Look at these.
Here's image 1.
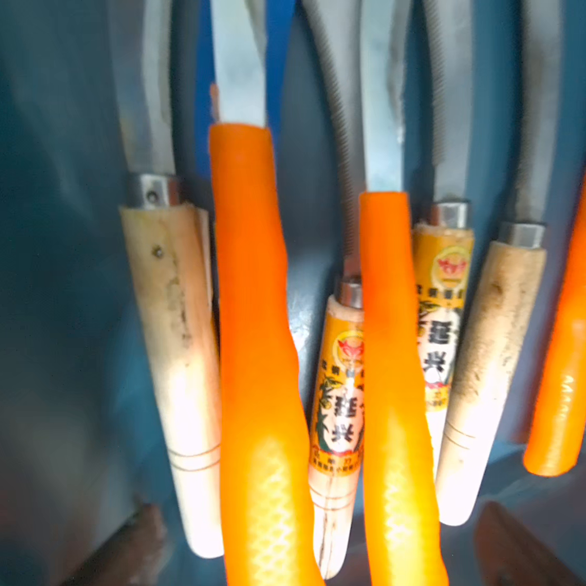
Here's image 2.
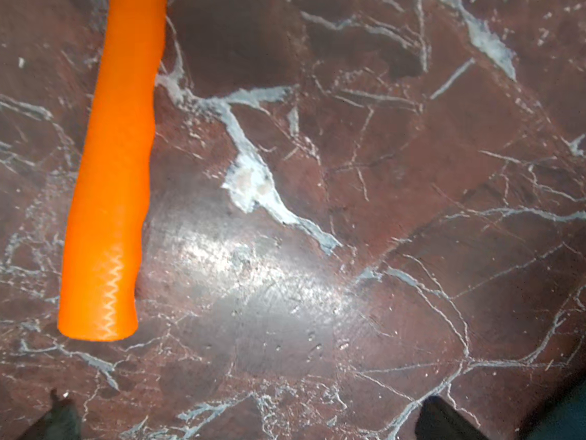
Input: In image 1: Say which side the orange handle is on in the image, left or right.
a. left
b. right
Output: b. right
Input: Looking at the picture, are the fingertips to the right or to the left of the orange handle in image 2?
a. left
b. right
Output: b. right
